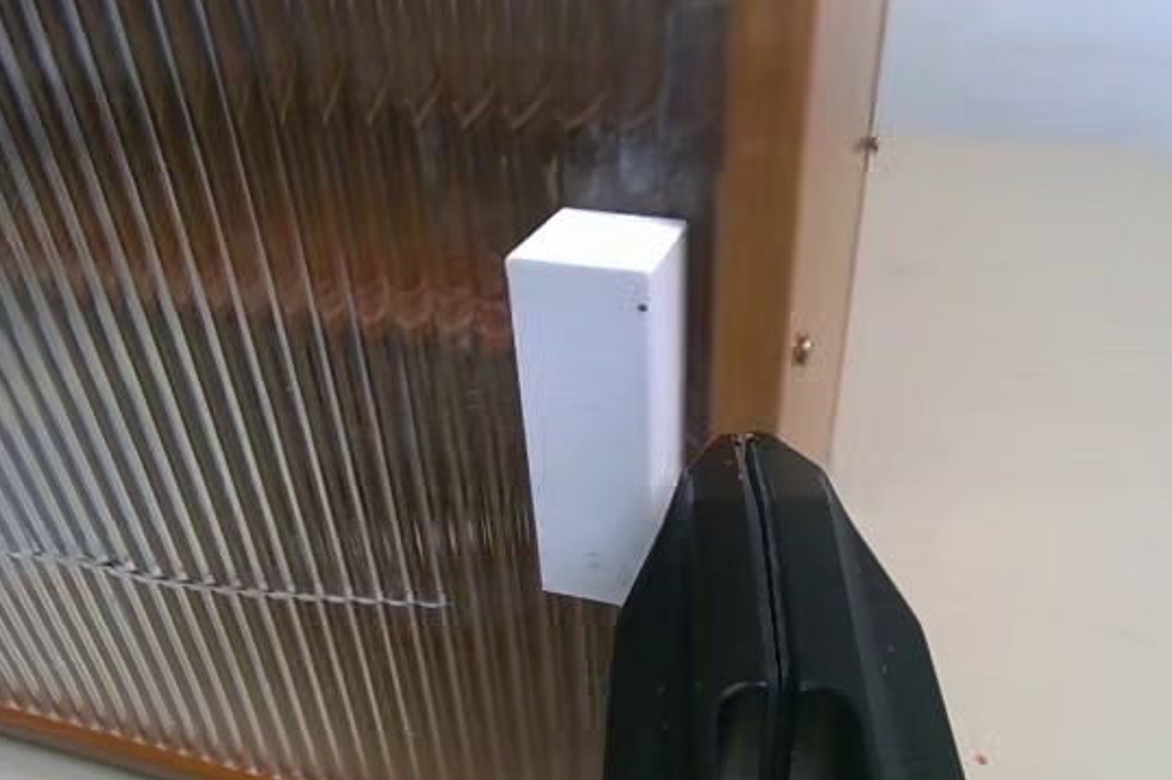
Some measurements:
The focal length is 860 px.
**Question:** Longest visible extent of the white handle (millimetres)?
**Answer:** 51 mm.

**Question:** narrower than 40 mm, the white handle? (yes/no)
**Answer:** Yes.

